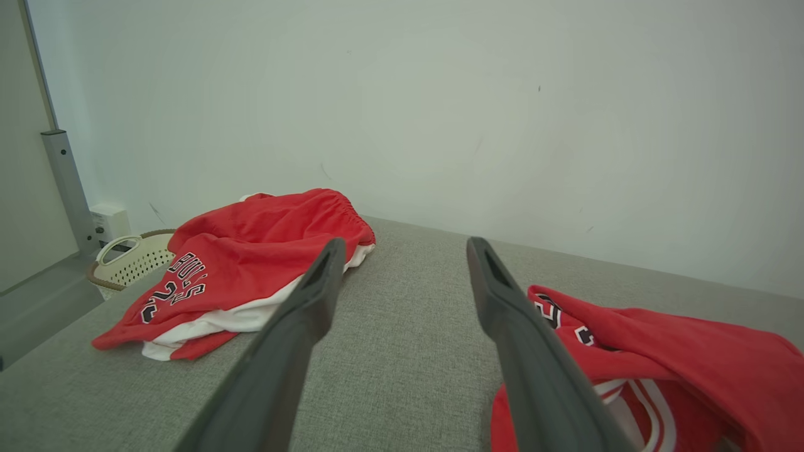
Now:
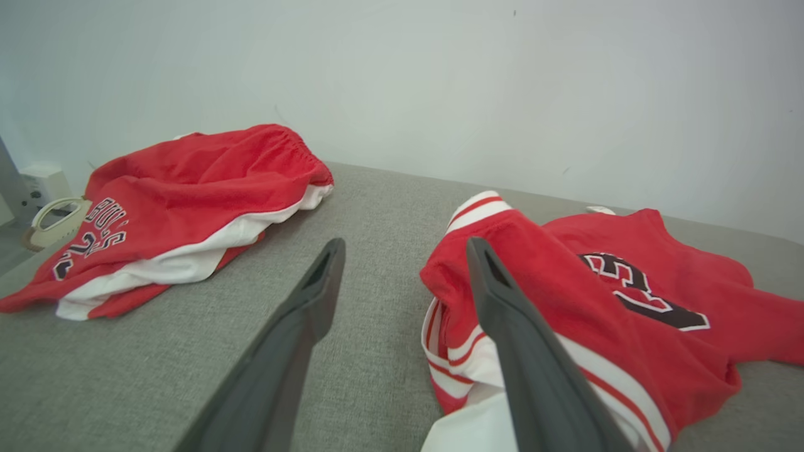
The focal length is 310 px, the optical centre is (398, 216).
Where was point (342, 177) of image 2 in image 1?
[380, 233]
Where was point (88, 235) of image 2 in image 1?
[170, 283]
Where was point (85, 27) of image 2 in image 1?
[163, 92]
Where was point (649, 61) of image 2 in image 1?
[671, 129]
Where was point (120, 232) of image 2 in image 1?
[201, 284]
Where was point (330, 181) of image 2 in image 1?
[373, 240]
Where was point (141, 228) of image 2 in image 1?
[218, 282]
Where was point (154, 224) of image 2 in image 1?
[228, 278]
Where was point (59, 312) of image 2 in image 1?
[144, 352]
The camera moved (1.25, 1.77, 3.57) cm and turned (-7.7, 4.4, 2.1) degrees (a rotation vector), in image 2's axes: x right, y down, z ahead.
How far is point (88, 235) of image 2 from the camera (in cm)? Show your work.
Match in image 1: (170, 283)
Lens distortion: too large to triangulate
Depth by eye ≈ 22.1 cm
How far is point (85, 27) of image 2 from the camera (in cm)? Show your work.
Match in image 1: (163, 92)
Lens distortion: too large to triangulate
Depth by eye ≈ 51.0 cm
